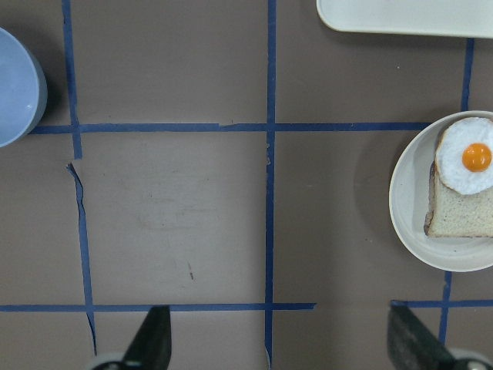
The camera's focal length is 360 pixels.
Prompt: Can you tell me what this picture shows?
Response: A robot gripper hovers over a grey-brown surface marked with blue tape lines, with a slice of bread and a fried egg on a white plate at the right, a light blue round dish at the left and part of a white tray at the top.

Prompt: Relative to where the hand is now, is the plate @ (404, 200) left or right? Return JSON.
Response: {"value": "right"}

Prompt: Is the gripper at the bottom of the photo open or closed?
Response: It's open.

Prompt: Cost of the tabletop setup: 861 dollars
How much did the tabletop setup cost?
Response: The tabletop setup cost 861 dollars.

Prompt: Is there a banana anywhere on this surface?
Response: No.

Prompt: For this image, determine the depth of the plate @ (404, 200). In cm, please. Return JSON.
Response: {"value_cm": 45.3}

